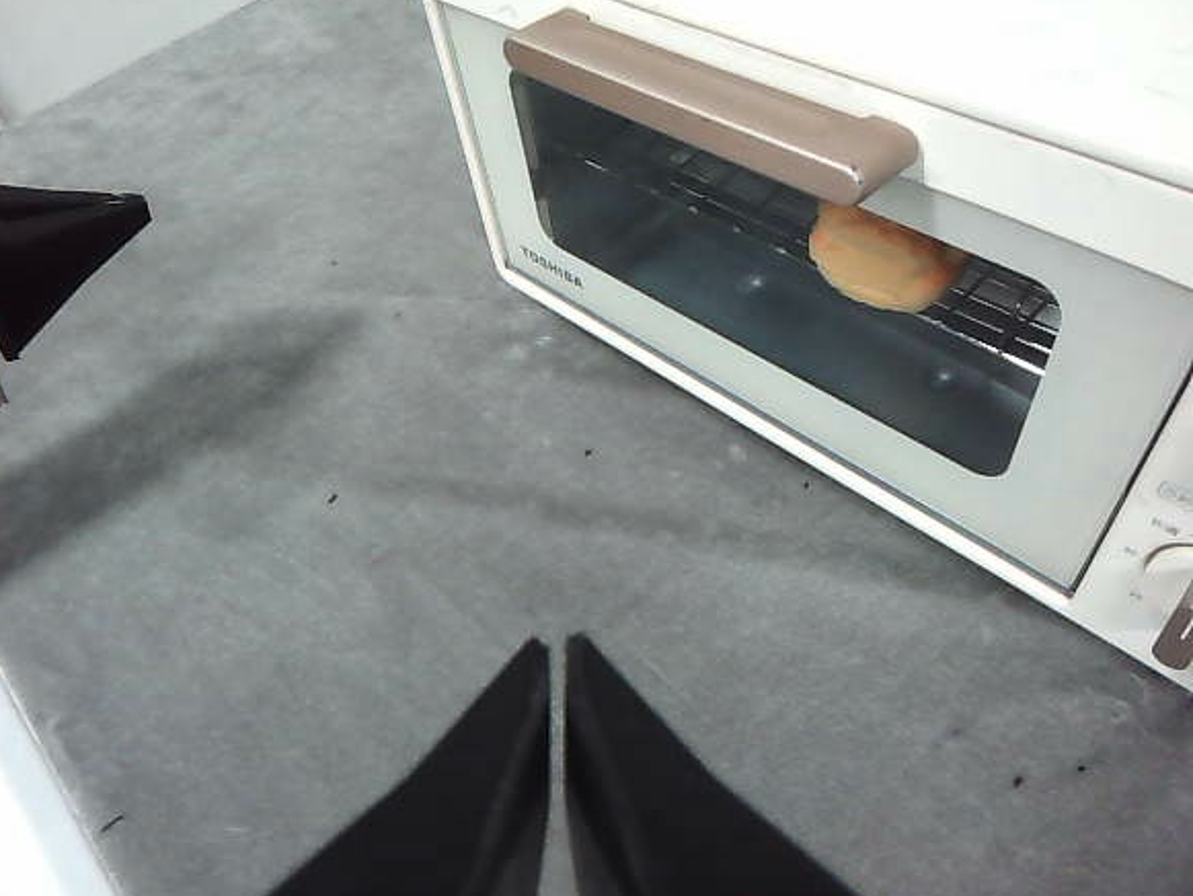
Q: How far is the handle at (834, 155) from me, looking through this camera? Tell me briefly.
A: It's roughly 23.3 centimeters from the lens.
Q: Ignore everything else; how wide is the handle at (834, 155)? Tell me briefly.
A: roughly 2.4 centimeters
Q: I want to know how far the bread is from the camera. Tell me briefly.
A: Around 30.6 centimeters.
